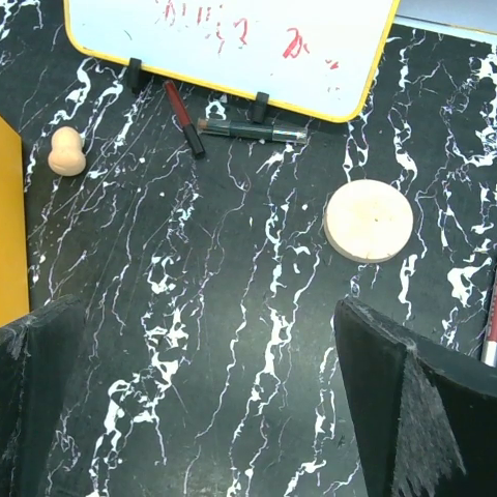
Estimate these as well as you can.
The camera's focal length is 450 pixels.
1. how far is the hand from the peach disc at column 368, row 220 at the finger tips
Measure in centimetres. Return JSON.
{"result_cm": 34.5}
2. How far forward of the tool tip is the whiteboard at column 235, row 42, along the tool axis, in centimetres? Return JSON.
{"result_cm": 38.1}
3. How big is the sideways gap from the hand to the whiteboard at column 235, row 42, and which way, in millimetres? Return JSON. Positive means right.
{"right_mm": 19}
